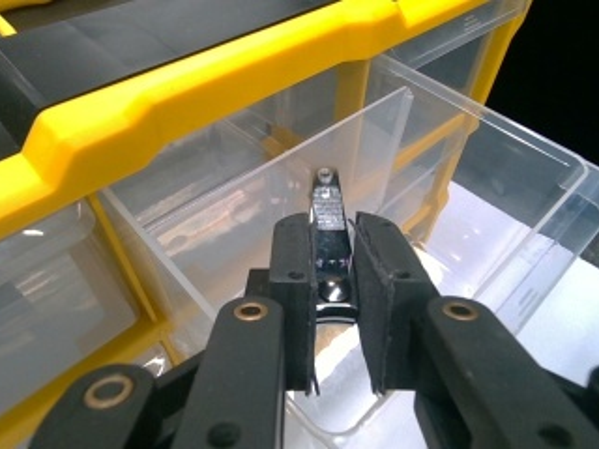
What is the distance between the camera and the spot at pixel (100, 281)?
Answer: ~13.9 centimeters
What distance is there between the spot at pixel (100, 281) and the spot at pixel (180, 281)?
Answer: ~6.5 centimeters
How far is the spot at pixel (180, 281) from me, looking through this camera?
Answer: ~9.1 centimeters
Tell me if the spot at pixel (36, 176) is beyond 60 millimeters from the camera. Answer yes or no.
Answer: Yes
